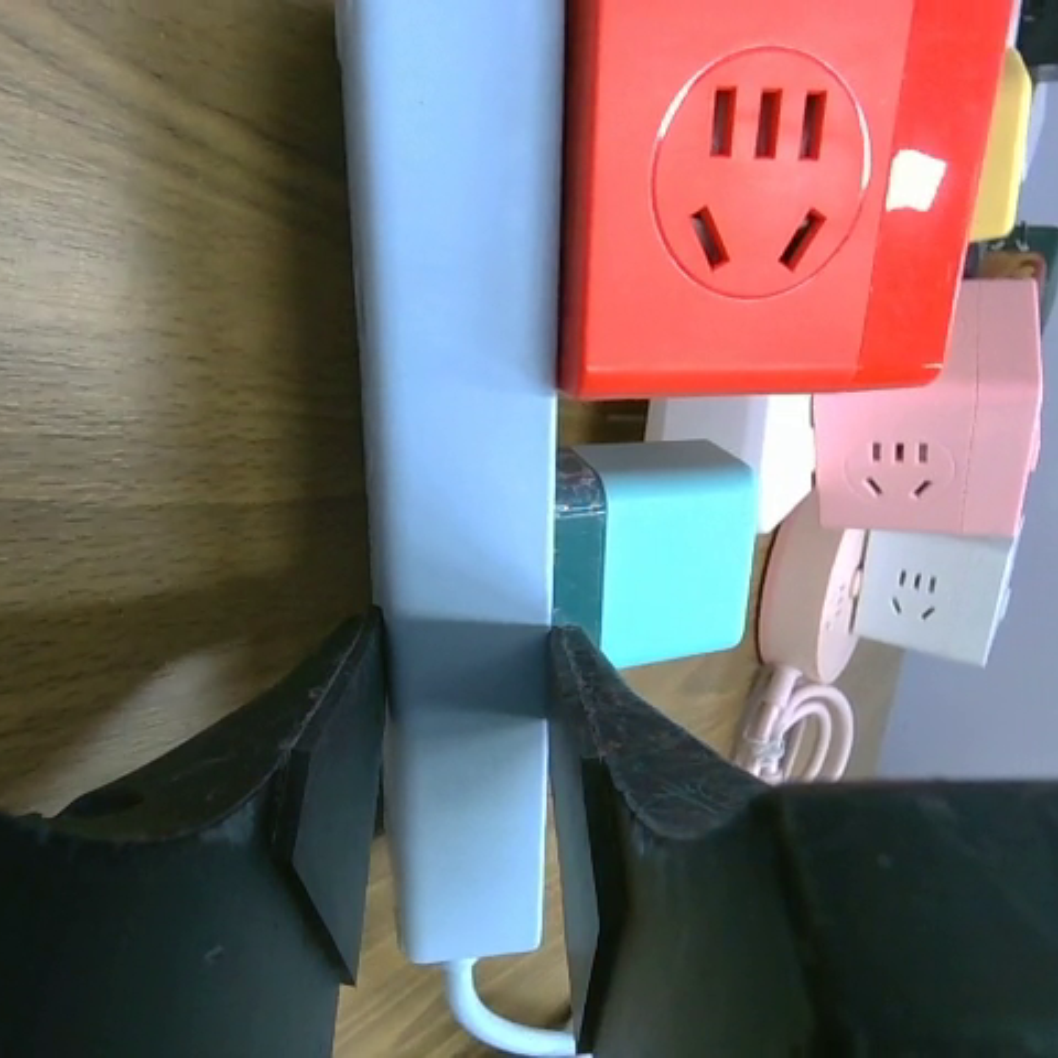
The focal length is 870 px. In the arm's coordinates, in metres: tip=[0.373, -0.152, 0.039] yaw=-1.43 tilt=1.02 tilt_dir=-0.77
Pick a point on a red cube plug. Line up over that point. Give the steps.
Red cube plug: at (757, 190)
Going straight down, the gripper lands at: (466, 635)
Error right in the picture ≈ 0.010 m
Error up in the picture ≈ 0.070 m
Picture right, in the arm's axes = (cos(yaw), sin(yaw)) = (cos(-1.43), sin(-1.43)) = (0.140, -0.990)
Picture up, in the arm's axes = (-sin(yaw), cos(yaw)) = (0.990, 0.140)
Move = error right × picture right + error up × picture up = 0.010 × (0.140, -0.990) + 0.070 × (0.990, 0.140) = (0.071, 0.000) m
Goal = tip + move = (0.373, -0.152) + (0.071, 0.000) = (0.444, -0.152) m
Length of the move = √(0.071² + 0.000²) = 0.071 m
Lined up before the move (within 0.02 m)? 0.071 ≥ 0.02, so no
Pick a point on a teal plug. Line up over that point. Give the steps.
Teal plug: at (662, 554)
Going straight down, the gripper lands at: (466, 635)
Error right in the picture ≈ 0.032 m
Error up in the picture ≈ 0.010 m
Picture right, in the arm's axes = (cos(yaw), sin(yaw)) = (cos(-1.43), sin(-1.43)) = (0.140, -0.990)
Picture up, in the arm's axes = (-sin(yaw), cos(yaw)) = (0.990, 0.140)
Move = error right × picture right + error up × picture up = 0.032 × (0.140, -0.990) + 0.010 × (0.990, 0.140) = (0.014, -0.030) m
Goal = tip + move = (0.373, -0.152) + (0.014, -0.030) = (0.387, -0.182) m
Length of the move = √(0.014² + (-0.030)²) = 0.033 m
Lined up before the move (within 0.02 m)? 0.033 ≥ 0.02, so no
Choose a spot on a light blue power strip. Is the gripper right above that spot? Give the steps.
Light blue power strip: at (450, 331)
Going straight down, the gripper lands at: (466, 635)
Error right in the picture ≈ -0.012 m
Error up in the picture ≈ 0.053 m
Picture right, in the arm's axes = (cos(yaw), sin(yaw)) = (cos(-1.43), sin(-1.43)) = (0.140, -0.990)
Picture up, in the arm's axes = (-sin(yaw), cos(yaw)) = (0.990, 0.140)
Move = error right × picture right + error up × picture up = -0.012 × (0.140, -0.990) + 0.053 × (0.990, 0.140) = (0.051, 0.019) m
Goal = tip + move = (0.373, -0.152) + (0.051, 0.019) = (0.424, -0.133) m
Length of the move = √(0.051² + 0.019²) = 0.054 m
Lined up (within 0.02 m)? 0.054 ≥ 0.02, so no
